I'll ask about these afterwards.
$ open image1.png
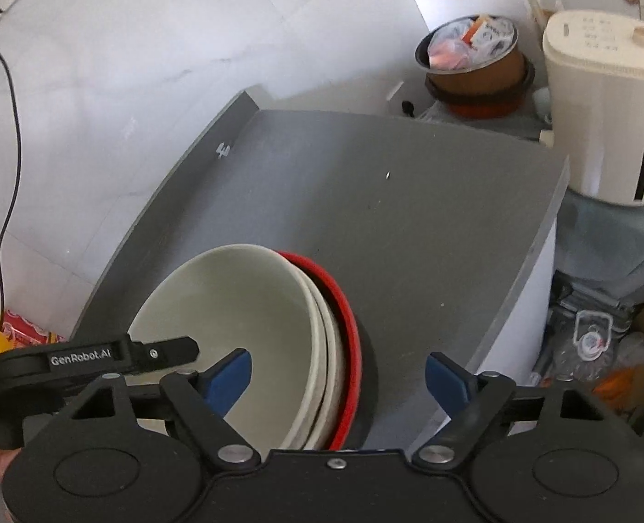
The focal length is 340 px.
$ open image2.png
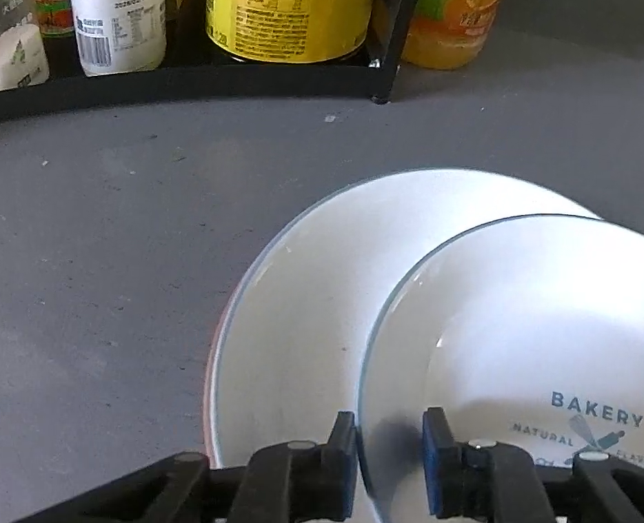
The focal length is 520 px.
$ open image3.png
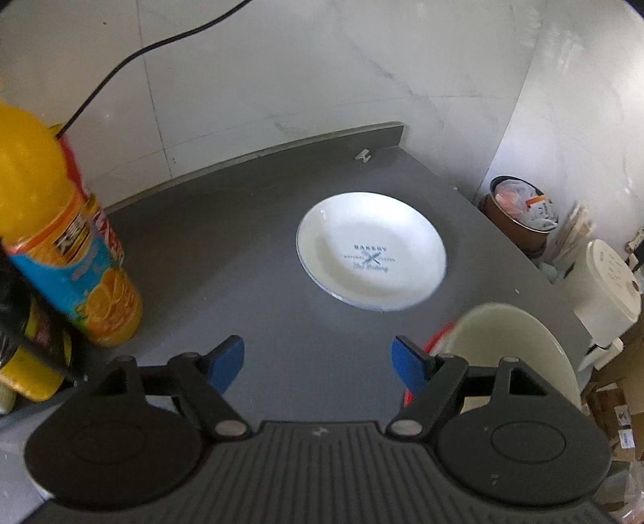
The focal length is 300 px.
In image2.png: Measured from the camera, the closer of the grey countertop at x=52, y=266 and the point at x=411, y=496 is the point at x=411, y=496.
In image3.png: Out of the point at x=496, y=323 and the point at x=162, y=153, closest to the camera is the point at x=496, y=323.
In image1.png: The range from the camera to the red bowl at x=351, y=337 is 0.155 metres.
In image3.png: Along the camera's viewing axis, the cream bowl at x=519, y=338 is 0.197 metres out.
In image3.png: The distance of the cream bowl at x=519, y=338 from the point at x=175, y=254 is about 0.372 metres.
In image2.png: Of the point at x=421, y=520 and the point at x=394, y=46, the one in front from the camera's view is the point at x=421, y=520.
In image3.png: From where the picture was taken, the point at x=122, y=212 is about 0.322 metres away.
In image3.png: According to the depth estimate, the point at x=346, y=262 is 0.339 metres from the camera.
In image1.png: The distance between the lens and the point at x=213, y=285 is 0.192 metres.
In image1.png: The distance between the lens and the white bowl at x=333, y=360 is 0.144 metres.
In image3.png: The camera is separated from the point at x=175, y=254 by 0.336 metres.
